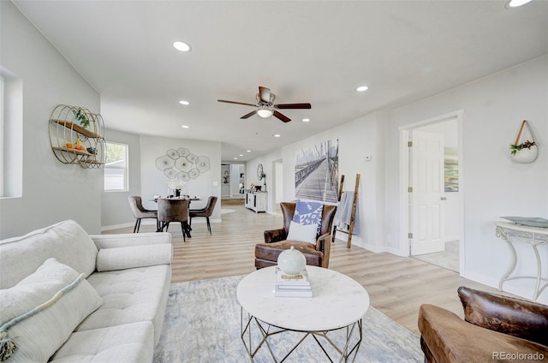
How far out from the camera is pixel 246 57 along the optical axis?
87.4 inches

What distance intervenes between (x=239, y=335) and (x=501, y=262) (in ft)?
9.62

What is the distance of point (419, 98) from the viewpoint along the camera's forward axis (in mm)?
3264

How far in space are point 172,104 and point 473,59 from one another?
3.86 metres

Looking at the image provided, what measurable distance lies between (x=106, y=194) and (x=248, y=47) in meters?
5.39

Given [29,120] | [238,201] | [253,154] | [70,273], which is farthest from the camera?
[238,201]

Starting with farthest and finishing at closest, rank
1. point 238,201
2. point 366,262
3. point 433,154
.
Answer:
1. point 238,201
2. point 433,154
3. point 366,262

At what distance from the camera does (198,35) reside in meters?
1.90

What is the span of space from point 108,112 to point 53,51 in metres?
2.19

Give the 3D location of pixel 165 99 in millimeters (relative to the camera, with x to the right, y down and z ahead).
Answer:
(-1633, -1232, 3389)

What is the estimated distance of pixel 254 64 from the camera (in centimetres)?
234

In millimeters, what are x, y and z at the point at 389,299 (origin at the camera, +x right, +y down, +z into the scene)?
(1156, 1181, 2256)

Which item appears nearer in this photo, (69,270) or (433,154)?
(69,270)

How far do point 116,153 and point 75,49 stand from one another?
4146mm

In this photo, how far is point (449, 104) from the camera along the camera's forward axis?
9.87 feet

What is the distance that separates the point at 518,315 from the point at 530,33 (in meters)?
2.26

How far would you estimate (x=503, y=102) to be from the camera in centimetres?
250

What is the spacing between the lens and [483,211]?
266 cm

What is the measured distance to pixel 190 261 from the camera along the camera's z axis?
331cm

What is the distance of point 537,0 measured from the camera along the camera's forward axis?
154 cm

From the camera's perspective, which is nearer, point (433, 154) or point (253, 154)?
point (433, 154)

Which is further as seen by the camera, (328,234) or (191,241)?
(191,241)

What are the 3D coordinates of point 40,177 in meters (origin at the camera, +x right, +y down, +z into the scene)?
(-2.00, -0.03, 1.93)
